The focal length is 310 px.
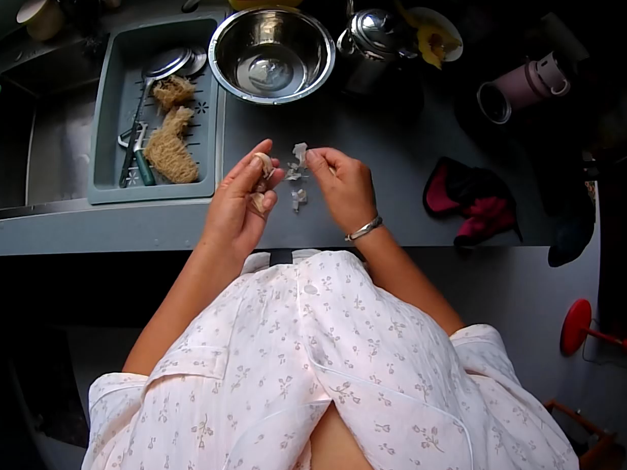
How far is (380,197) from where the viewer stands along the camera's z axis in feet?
1.802

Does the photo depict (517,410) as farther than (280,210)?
No

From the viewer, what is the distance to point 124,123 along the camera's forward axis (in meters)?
0.550

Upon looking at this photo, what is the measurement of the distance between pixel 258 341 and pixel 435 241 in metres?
0.449

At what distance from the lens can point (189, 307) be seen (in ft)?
1.066

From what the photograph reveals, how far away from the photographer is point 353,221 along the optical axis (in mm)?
372

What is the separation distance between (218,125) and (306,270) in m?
0.332

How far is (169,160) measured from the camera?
514 mm

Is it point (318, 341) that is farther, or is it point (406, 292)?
point (406, 292)

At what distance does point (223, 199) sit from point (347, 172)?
15.0 centimetres

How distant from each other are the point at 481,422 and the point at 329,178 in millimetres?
306

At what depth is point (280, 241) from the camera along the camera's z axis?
543 millimetres

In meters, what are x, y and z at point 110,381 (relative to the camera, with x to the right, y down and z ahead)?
(-0.211, 0.150, 0.248)

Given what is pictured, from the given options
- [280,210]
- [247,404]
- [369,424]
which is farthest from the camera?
[280,210]

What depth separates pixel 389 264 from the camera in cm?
36.1

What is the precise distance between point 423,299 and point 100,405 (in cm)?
37.8

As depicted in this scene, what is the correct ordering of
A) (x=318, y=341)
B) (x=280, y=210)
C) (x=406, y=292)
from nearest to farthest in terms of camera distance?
(x=318, y=341)
(x=406, y=292)
(x=280, y=210)

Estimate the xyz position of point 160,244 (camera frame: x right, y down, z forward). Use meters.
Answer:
(-0.258, 0.012, 0.487)

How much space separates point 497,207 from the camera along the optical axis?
0.574 m

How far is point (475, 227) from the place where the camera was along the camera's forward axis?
1.871ft

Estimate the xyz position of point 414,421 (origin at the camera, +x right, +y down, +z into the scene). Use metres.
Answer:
(0.059, 0.104, 0.147)

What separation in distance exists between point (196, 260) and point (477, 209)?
51.2cm

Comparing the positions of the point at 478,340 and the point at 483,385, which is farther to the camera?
the point at 478,340
